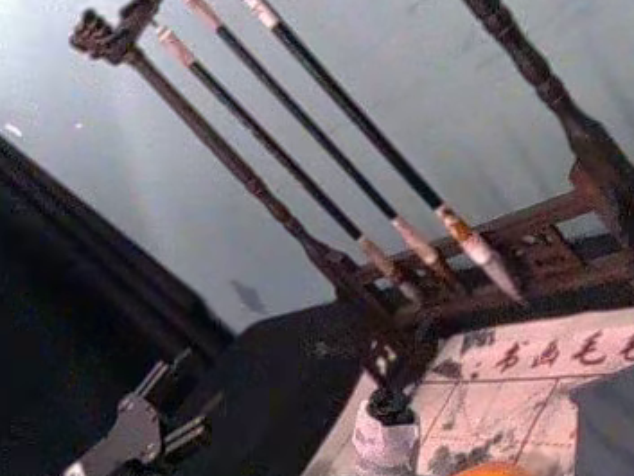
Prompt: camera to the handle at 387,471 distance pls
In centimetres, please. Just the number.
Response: 14.0

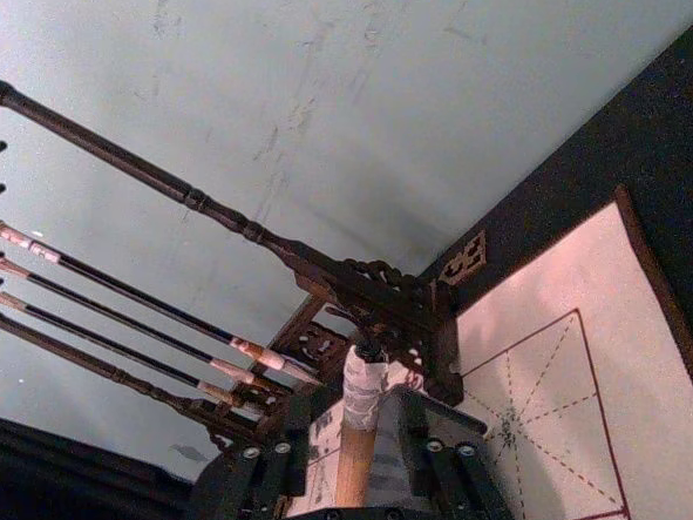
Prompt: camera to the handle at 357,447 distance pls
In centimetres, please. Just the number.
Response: 15.6

